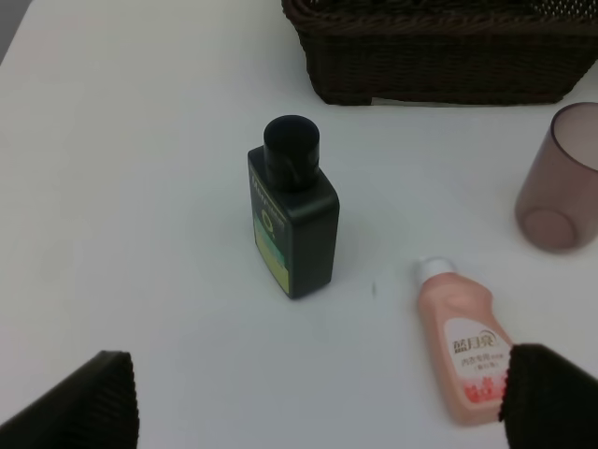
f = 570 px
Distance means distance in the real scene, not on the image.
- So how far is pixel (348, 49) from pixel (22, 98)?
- 31.2 cm
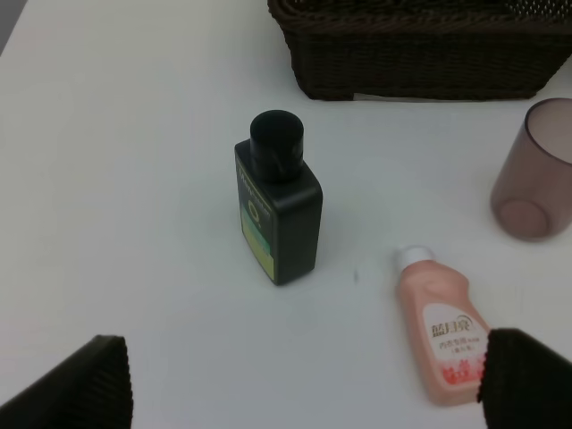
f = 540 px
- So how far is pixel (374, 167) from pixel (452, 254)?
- 10.7 cm
